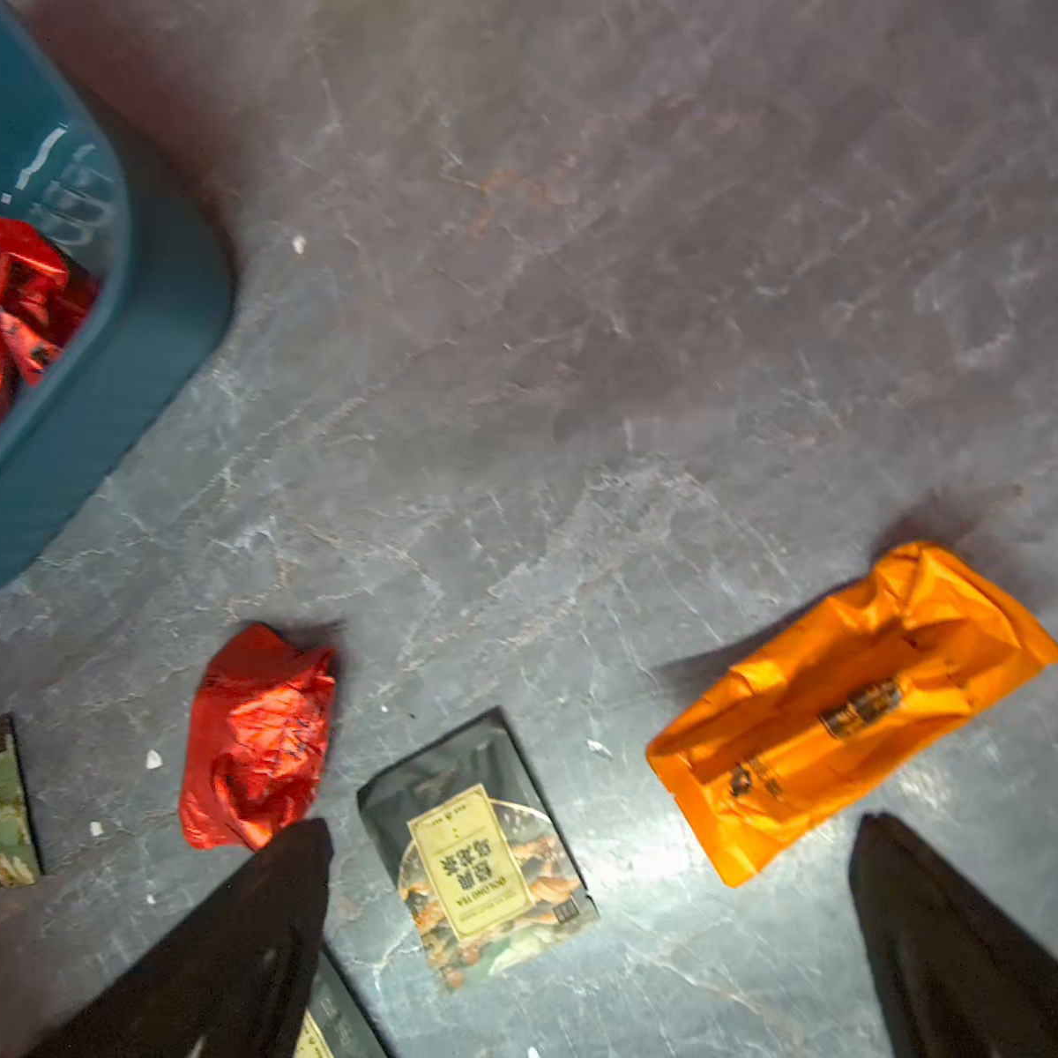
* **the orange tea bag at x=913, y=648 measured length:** 12.5 cm
